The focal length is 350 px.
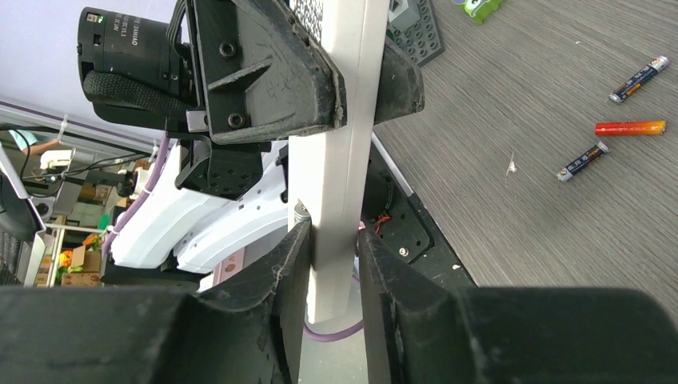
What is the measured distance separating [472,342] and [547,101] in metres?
0.363

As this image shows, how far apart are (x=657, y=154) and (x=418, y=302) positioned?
300mm

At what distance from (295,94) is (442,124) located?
0.344 metres

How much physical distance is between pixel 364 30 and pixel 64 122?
2.021 ft

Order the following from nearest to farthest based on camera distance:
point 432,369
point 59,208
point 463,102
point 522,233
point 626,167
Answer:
point 432,369 < point 626,167 < point 522,233 < point 463,102 < point 59,208

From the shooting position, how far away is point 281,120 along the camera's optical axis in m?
0.115

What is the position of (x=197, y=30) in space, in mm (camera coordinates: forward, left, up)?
(142, 59, 67)

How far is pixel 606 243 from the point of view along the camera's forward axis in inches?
10.72

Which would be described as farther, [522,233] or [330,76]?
[522,233]

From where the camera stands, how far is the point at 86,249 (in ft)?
11.271

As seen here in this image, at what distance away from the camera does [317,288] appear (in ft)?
0.470

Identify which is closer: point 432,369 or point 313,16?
point 432,369

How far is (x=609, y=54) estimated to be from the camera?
0.298m

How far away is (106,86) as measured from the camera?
0.201 meters

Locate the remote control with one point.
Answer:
(340, 168)

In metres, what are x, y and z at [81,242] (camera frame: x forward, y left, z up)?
(3.572, 2.714, -0.518)

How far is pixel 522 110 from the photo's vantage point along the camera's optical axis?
345 mm

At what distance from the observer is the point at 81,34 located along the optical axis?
18.9 cm
